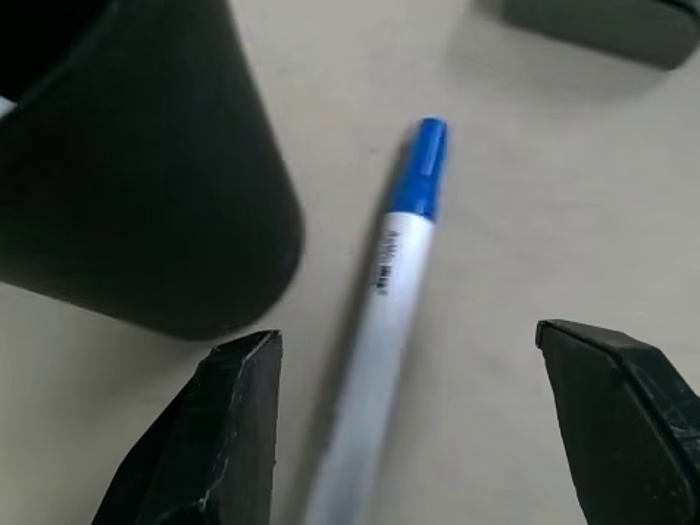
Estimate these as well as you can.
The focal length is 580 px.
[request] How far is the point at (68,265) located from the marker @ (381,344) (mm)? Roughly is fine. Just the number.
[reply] 78
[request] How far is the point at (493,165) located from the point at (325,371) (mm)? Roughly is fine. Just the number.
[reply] 77
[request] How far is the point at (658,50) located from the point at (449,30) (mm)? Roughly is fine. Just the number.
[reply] 63
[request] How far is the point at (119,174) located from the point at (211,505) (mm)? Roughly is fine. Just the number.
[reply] 46
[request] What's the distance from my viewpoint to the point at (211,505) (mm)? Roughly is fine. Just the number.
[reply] 61
